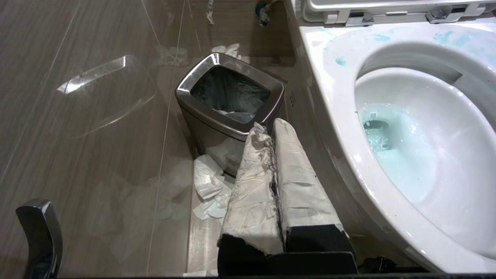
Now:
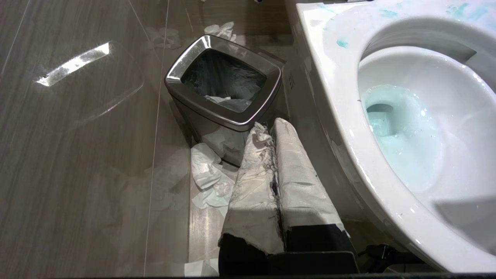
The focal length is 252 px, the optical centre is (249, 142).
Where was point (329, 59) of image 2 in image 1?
[330, 75]
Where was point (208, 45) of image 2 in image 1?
[217, 62]
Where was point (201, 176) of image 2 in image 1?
[203, 187]
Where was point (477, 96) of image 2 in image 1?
[465, 114]
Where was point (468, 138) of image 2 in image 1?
[458, 153]
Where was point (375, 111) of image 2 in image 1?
[371, 128]
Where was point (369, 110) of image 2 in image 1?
[365, 126]
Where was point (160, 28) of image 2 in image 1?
[170, 47]
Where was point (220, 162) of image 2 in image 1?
[222, 174]
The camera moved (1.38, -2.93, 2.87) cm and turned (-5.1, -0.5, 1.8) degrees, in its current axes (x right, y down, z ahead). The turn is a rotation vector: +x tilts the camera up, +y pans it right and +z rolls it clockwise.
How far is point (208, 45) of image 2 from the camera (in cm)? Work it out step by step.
In image 1: (217, 62)
Lens distortion: small
Corrected for the turn = (217, 62) rotated by (5.1, 0.5, -1.8) degrees = (215, 38)
Shift in x = 215 - 208 = 7 px, too small to triangulate
Depth ≈ 61.2 cm
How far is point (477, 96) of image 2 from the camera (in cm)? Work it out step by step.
In image 1: (465, 114)
Lens distortion: small
Corrected for the turn = (465, 114) rotated by (5.1, 0.5, -1.8) degrees = (471, 84)
Shift in y = 84 - 96 = -12 px
Pixels from centre = 84 - 142 = -58 px
Depth = (focal length × move down - pixels from centre × move ahead) / shift = (252 × (-2.93) - (-58) × 2.87) / (-12) = (-738.36 - (-166.46)) / (-12) = -571.9 / (-12) = 47.7 cm
